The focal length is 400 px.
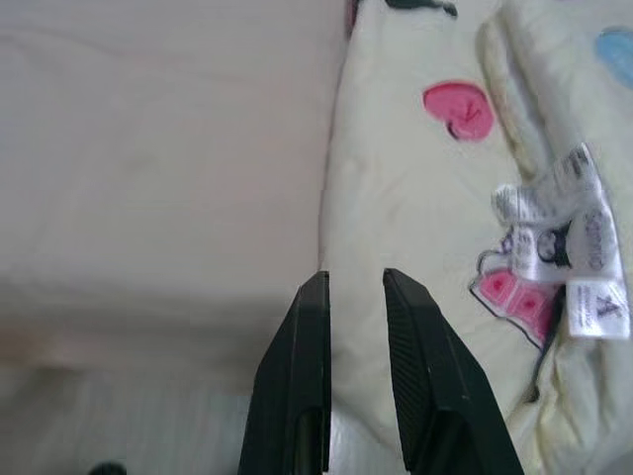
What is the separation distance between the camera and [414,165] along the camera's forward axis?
34.8cm

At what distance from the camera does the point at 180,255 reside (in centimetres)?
35.9

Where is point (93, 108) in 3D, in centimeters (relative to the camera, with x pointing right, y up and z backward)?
(-23.9, 13.4, -42.6)

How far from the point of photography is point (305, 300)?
9.1 centimetres

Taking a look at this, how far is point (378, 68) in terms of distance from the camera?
39.9 centimetres

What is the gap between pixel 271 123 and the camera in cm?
43.1

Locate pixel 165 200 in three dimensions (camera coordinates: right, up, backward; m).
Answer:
(-0.144, 0.032, -0.381)

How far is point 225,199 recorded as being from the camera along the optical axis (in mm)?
385

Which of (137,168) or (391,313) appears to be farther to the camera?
(137,168)

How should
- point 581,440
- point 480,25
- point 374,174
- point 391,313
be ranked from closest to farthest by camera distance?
point 391,313 < point 581,440 < point 374,174 < point 480,25

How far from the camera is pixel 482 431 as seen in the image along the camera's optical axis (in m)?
0.063

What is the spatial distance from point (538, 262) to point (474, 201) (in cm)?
6.9

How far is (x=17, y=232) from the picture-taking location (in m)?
0.358

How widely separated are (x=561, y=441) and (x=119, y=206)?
0.397 metres

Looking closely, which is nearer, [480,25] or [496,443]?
[496,443]

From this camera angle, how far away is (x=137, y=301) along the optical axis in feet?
1.181

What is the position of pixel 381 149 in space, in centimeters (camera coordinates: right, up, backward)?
(5.6, 7.4, -35.5)

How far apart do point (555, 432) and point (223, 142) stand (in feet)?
1.218

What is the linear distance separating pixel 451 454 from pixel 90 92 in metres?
0.495

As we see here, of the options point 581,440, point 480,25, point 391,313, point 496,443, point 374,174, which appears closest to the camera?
point 496,443

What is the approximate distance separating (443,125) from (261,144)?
181 millimetres

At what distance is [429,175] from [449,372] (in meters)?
0.291

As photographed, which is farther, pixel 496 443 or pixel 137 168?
pixel 137 168
